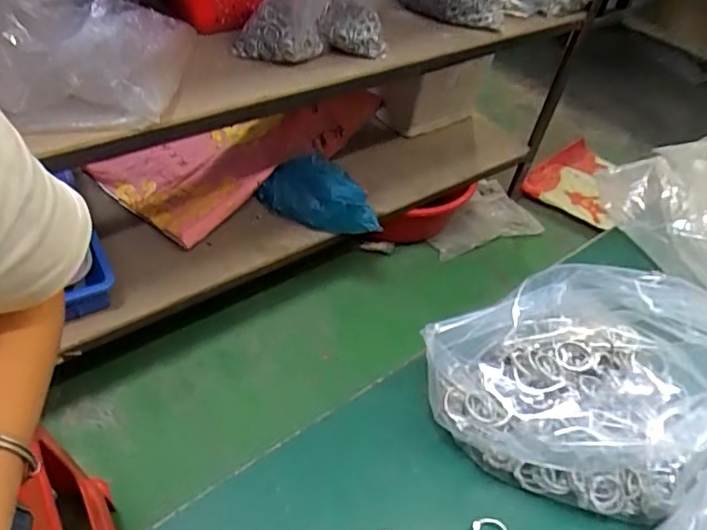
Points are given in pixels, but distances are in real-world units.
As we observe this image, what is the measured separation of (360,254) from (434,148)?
0.334 m

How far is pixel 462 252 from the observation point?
4.859 ft

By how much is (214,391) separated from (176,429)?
10.3 cm

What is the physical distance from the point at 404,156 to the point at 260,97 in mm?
567

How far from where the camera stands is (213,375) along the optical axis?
111.2cm

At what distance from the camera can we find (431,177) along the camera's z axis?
1.375 m

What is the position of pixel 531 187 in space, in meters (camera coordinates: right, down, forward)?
(0.552, -0.241, 1.745)

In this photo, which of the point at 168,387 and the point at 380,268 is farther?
the point at 380,268

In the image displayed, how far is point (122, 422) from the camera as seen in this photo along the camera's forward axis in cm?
103.2

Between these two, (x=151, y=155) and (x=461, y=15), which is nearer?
(x=461, y=15)

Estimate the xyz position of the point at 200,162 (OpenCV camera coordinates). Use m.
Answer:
(-0.365, -0.245, 1.265)

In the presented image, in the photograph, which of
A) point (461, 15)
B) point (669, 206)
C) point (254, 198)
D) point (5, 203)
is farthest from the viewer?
point (254, 198)

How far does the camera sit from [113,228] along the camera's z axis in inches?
44.23

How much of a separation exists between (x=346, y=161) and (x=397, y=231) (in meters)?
0.220

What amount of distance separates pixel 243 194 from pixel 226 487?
35.43 inches

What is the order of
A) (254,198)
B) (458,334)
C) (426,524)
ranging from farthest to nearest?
(254,198), (458,334), (426,524)

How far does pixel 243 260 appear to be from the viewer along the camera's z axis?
1119 mm

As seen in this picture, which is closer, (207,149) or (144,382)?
(144,382)

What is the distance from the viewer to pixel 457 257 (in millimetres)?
1472

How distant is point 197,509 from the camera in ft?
0.954

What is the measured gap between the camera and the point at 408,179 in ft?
4.486

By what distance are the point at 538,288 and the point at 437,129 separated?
1.176 metres

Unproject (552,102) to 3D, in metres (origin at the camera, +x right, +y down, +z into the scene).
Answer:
(0.515, -0.425, 1.463)
